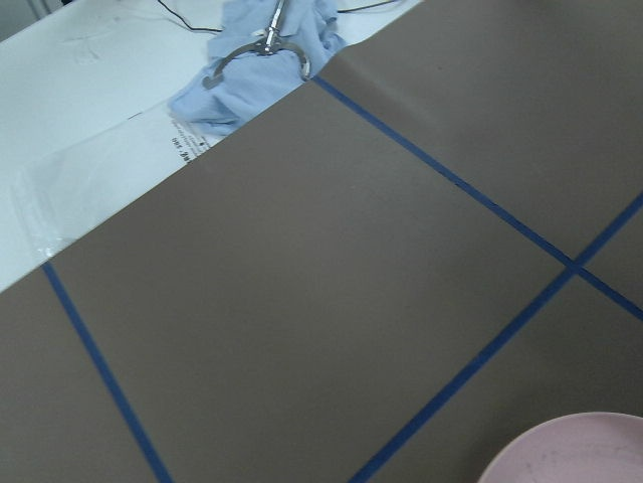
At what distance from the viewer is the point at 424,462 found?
0.349 m

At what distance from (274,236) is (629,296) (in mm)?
320

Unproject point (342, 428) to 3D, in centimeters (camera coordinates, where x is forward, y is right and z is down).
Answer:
(36.4, 1.6, 14.4)

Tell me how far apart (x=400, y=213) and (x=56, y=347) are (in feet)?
1.093

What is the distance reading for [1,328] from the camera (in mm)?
416

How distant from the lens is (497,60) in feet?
1.788

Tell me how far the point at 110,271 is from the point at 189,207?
0.095 m

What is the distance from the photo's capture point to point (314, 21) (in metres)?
0.613

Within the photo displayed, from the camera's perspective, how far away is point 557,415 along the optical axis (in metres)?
0.361

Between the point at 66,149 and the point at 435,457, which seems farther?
the point at 66,149

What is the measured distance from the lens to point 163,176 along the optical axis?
554mm

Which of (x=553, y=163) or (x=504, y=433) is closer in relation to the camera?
(x=504, y=433)

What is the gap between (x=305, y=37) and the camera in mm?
603

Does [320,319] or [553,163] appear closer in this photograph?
[320,319]

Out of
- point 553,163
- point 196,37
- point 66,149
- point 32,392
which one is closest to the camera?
point 32,392

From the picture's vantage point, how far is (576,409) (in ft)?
1.190

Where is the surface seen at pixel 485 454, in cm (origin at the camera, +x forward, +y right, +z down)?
(35.0, 12.3, 15.8)

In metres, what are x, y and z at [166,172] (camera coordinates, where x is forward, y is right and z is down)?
(0.557, -0.185, -0.085)

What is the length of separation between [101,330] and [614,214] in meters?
0.484

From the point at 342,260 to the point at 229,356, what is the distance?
5.18 inches

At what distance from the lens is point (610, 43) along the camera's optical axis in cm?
55.1

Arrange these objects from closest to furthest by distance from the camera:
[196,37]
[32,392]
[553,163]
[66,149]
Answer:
[32,392] → [553,163] → [66,149] → [196,37]

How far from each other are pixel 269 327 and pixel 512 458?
0.702ft
